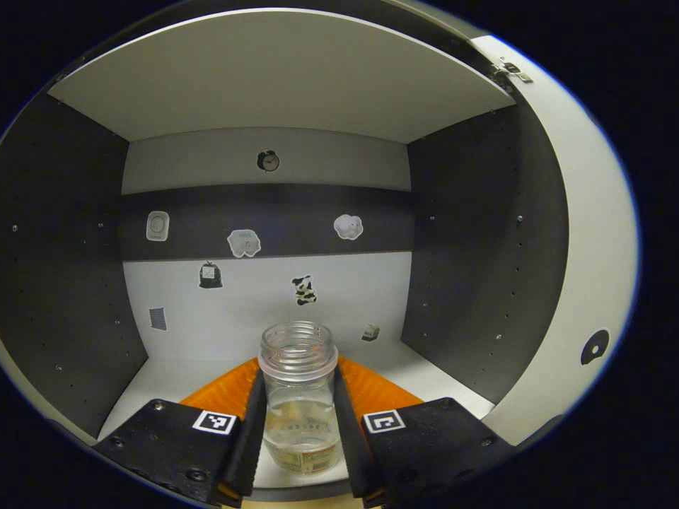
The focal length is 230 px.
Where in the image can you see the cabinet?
[61, 233]

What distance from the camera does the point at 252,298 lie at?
306 mm

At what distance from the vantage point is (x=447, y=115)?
0.738 ft

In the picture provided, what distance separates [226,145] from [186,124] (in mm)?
77

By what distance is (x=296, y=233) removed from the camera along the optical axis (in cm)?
31.5

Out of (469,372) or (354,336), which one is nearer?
(469,372)

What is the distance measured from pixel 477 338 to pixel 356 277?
0.213 meters

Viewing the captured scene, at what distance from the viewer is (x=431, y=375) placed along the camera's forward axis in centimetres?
29.4

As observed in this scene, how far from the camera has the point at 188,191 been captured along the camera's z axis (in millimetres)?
255

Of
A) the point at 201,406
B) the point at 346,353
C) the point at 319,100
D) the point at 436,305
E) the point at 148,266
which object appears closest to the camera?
the point at 201,406

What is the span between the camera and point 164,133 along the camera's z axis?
0.221 m

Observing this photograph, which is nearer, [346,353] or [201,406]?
[201,406]

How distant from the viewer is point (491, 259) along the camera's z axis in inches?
9.12

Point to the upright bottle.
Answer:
[299,403]

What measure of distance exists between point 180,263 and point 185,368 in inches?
7.99

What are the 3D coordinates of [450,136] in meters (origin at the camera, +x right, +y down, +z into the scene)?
(0.172, -0.193, 0.262)

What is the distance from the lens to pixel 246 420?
0.062 m

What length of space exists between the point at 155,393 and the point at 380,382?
31.3 centimetres

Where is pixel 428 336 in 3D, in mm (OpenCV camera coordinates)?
(154, 152, 336)
